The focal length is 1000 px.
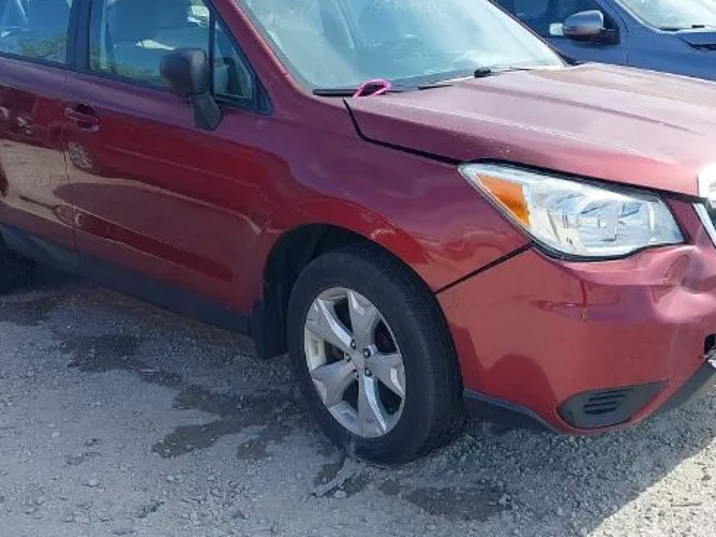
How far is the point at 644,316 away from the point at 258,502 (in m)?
1.41

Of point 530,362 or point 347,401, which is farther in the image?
point 347,401

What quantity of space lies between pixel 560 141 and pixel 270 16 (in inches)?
52.9

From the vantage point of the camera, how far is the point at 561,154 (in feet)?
9.68

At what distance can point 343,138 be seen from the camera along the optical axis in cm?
332

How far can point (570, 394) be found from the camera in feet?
9.53

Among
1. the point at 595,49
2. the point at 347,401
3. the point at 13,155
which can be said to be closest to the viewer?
the point at 347,401

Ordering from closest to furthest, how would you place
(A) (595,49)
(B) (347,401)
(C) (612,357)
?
(C) (612,357) → (B) (347,401) → (A) (595,49)

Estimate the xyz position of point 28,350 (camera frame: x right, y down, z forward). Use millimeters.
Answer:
(-1566, 389, 4794)

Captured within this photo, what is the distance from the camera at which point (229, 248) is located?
149 inches

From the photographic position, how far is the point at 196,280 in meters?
3.98

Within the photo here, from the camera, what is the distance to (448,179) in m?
3.04

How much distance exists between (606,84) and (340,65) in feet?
3.46

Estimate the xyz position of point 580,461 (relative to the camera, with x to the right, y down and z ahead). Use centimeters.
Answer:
(79, 68, 356)

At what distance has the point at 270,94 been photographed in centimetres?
356

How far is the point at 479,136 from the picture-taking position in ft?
10.0

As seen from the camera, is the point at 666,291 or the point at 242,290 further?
the point at 242,290

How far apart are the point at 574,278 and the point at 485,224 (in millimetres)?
307

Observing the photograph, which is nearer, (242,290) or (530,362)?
(530,362)

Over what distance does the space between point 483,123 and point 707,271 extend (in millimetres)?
812

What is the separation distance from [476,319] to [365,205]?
519mm

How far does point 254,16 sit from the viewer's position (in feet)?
12.3

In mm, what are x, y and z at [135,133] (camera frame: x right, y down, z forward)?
(-902, -547, 4059)
